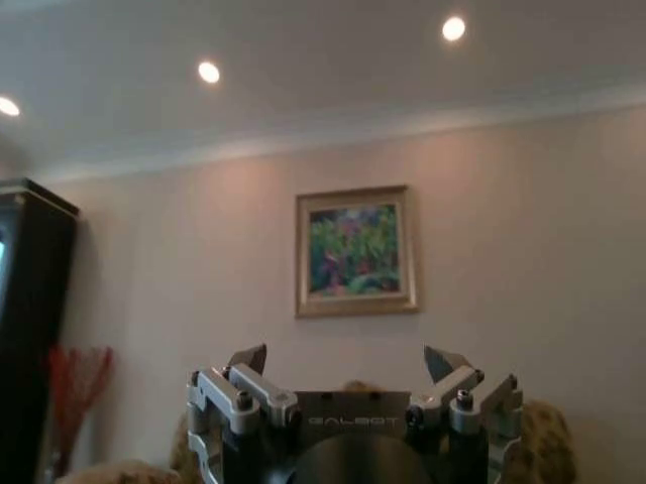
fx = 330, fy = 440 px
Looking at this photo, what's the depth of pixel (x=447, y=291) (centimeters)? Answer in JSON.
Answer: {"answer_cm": 208.4}
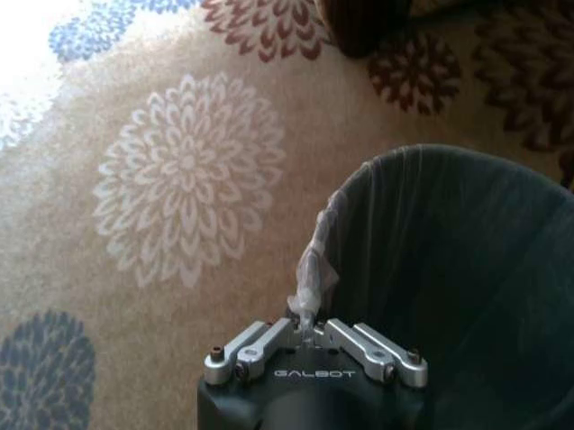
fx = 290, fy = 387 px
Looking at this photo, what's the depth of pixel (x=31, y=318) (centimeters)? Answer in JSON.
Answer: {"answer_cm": 57.3}
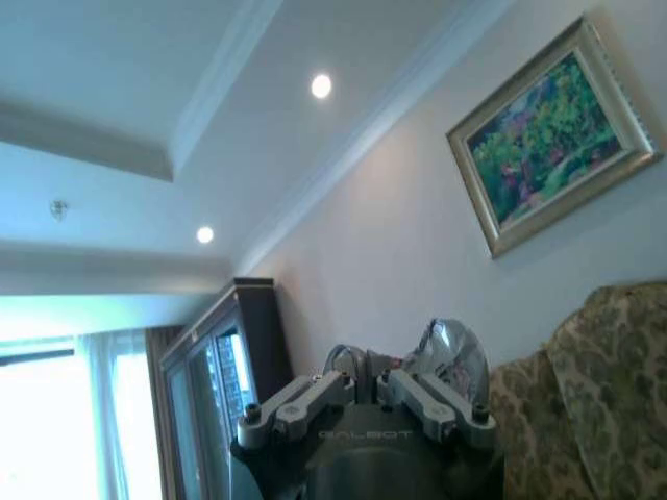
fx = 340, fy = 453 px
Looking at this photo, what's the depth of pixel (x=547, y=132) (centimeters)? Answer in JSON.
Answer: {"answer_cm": 179.5}
